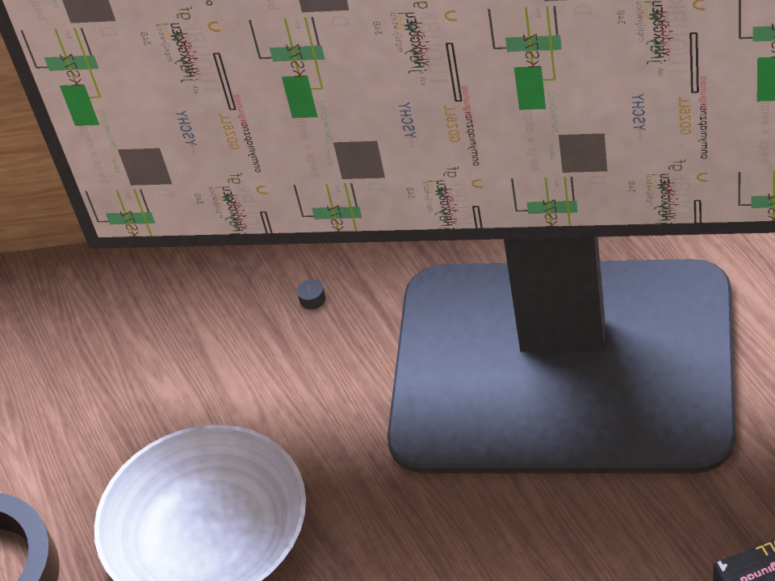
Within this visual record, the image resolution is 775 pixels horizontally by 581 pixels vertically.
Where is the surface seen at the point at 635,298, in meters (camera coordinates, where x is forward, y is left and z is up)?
(1.192, -0.165, -0.005)

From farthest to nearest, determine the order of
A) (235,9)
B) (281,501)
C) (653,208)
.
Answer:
(281,501)
(653,208)
(235,9)

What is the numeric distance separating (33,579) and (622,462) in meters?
0.370

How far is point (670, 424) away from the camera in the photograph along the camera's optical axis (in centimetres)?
112.3

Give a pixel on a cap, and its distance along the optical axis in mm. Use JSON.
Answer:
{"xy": [311, 294], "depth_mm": 1235}

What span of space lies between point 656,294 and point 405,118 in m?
0.269

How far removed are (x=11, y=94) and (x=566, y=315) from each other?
399 millimetres

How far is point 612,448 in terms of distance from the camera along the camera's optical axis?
111.7 centimetres

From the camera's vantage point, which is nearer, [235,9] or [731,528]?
[235,9]

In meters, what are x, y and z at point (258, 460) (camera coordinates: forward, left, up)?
(1.146, 0.082, -0.109)

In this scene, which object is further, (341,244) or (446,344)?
(341,244)

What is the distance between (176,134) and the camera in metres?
1.035

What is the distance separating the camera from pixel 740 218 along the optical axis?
3.421 ft

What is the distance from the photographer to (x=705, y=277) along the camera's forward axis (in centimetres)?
119.5

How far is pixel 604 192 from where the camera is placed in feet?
3.403

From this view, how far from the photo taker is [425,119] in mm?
1006

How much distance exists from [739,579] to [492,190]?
264 millimetres

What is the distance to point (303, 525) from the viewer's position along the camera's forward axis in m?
1.126
